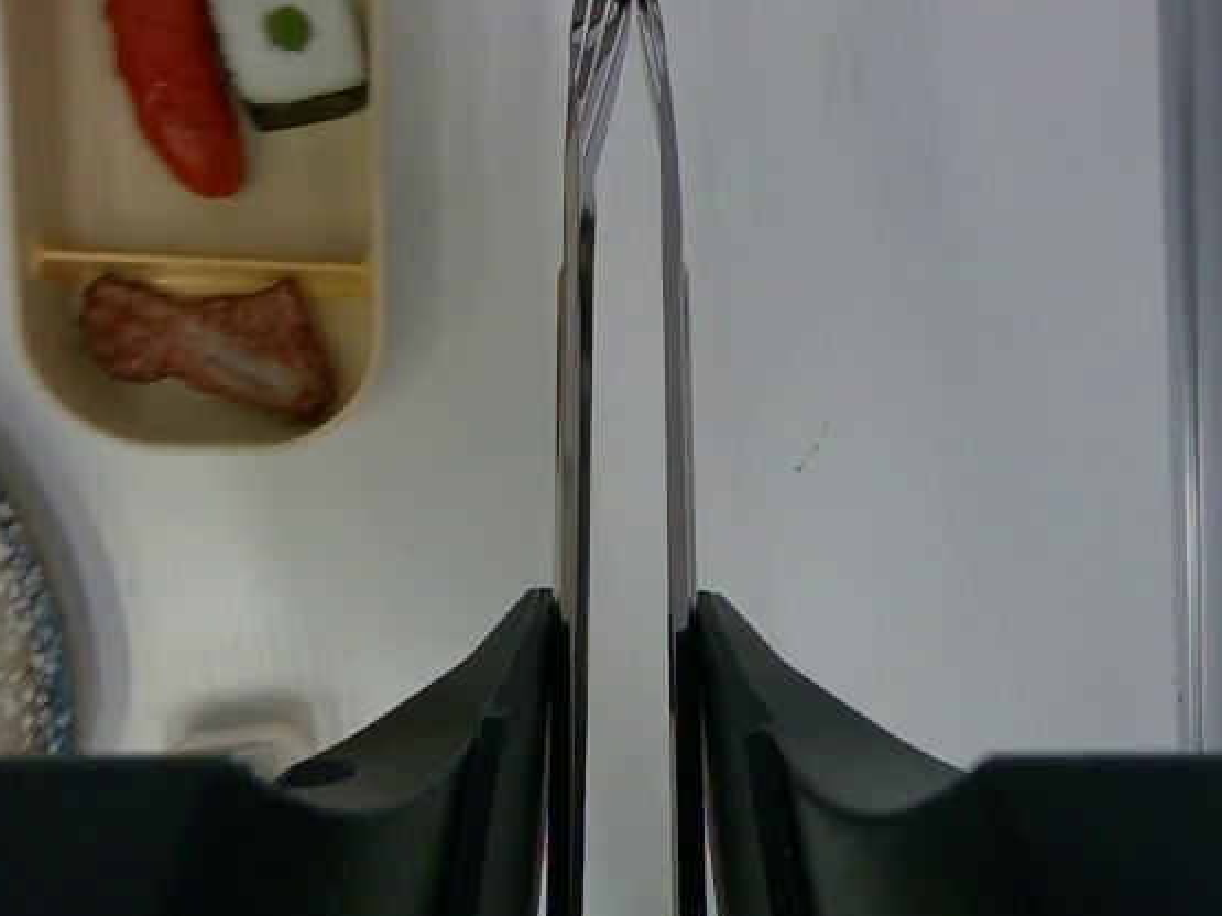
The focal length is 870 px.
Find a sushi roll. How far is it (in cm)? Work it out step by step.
Position in the image: (285, 23)
Edges: (223, 57), (356, 24)
Size in pixels = √((356 - 223)² + (57 - 24)²) = 137 px
Physical size ≈ 4.1 cm
Depth = focal length · physical size / size in pixels = 870 · 4.1 / 137 = 26.0 cm
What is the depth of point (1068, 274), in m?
0.359
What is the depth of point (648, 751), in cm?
34.4
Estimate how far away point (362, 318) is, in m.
0.294
